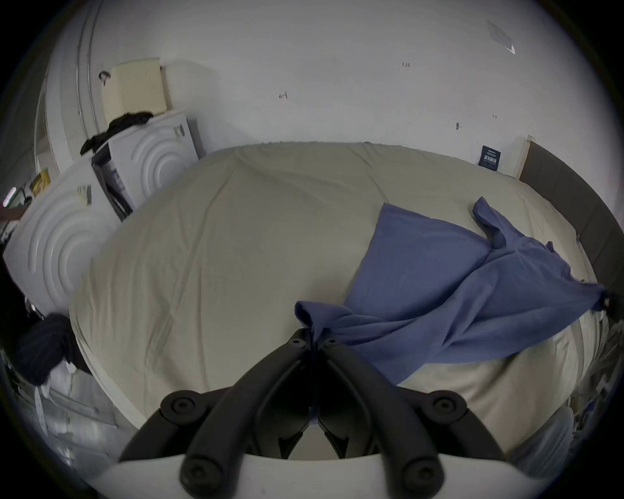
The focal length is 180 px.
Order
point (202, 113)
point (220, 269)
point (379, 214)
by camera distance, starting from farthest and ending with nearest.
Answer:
1. point (202, 113)
2. point (379, 214)
3. point (220, 269)

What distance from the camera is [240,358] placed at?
180 mm

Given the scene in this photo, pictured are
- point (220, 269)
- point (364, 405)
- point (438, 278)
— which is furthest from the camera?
point (220, 269)

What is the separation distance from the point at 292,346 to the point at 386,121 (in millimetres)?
1088

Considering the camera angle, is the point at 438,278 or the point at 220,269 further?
the point at 220,269

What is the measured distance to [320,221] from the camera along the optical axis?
33.8cm

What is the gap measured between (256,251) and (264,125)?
96.5 cm

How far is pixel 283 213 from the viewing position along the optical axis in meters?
0.36

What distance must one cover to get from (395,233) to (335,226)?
0.348 feet

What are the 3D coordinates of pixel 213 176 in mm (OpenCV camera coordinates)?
(-355, -264, 568)

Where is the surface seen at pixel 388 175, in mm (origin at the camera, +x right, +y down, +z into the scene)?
(225, -220, 485)

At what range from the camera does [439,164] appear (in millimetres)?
598

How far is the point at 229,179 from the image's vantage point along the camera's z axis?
52.3 cm

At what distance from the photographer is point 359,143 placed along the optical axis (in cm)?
79.7

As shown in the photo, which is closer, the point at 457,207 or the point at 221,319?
the point at 221,319

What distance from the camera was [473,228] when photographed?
0.31 m

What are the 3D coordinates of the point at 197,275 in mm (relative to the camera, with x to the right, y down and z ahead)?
(-190, 41, 268)

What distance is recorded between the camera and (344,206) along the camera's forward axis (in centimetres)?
36.8

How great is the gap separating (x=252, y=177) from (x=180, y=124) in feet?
2.64

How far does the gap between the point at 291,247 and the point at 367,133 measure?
35.36 inches

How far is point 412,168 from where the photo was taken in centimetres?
54.0

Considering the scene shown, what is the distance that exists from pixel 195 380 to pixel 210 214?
350 millimetres

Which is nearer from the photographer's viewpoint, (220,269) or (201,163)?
(220,269)
